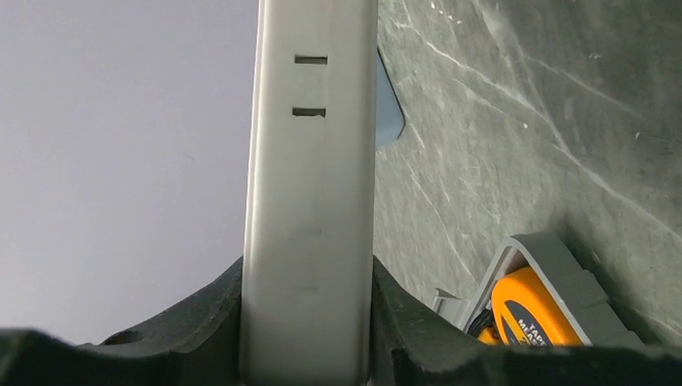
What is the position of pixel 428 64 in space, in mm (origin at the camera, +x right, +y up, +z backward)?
(54, 79, -271)

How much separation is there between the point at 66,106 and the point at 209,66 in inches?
7.39

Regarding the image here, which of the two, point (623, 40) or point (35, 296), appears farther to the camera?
point (35, 296)

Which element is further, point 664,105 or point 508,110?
point 508,110

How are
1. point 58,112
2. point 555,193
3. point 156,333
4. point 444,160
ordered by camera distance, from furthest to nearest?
point 58,112 > point 444,160 > point 555,193 > point 156,333

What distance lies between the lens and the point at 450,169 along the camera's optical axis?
11.25 inches

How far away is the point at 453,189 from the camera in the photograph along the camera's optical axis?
290mm

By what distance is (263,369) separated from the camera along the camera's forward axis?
0.10 metres

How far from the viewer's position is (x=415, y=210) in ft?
1.25

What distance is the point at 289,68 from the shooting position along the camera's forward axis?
0.347 ft

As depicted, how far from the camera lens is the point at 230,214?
0.65 m

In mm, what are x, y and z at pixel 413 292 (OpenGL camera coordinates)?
(78, -107, -466)

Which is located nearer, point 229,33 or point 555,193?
point 555,193

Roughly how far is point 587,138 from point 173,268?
61.4 cm

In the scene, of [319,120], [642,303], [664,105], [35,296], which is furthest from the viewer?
[35,296]

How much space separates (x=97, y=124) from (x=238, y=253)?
265mm

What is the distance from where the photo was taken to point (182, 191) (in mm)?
620

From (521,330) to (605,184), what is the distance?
0.240 ft

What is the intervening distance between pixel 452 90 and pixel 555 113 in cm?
8.6

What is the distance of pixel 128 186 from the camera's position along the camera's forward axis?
59.9 cm

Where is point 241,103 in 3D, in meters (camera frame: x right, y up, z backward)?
(-0.137, 0.124, -0.608)

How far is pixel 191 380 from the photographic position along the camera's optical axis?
0.208 ft

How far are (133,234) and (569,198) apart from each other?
1.947 ft
